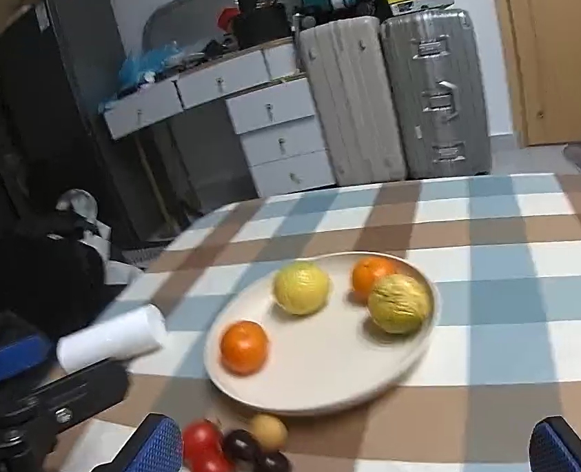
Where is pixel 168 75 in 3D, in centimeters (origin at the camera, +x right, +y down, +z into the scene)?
(-56.1, -73.0, 175.9)

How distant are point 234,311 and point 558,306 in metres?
0.294

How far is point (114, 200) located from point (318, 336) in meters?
1.913

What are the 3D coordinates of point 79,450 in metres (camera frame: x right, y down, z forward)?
(-0.204, 0.184, 0.319)

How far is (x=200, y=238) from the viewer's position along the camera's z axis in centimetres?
66.7

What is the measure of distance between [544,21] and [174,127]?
78.81 inches

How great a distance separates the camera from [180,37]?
202.6 cm

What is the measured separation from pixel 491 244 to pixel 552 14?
1912 millimetres

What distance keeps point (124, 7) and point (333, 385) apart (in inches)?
97.08

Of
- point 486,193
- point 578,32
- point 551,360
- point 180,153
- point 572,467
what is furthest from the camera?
point 180,153

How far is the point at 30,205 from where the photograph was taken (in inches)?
88.12

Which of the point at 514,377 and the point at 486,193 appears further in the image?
the point at 486,193

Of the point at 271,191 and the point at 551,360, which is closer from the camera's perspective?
the point at 551,360

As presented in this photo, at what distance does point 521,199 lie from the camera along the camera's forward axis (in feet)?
1.578

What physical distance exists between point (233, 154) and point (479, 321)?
209.7 centimetres

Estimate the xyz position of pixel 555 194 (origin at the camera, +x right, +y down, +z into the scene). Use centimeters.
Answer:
(33.7, -6.6, 46.9)

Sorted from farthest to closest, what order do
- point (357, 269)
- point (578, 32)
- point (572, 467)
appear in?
1. point (578, 32)
2. point (357, 269)
3. point (572, 467)

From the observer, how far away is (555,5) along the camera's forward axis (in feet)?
5.074

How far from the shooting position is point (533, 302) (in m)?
0.312

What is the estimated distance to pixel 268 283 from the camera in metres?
0.425

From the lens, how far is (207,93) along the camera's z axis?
170.4 cm

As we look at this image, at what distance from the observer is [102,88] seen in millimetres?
1943

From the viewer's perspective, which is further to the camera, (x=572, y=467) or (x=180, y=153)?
(x=180, y=153)
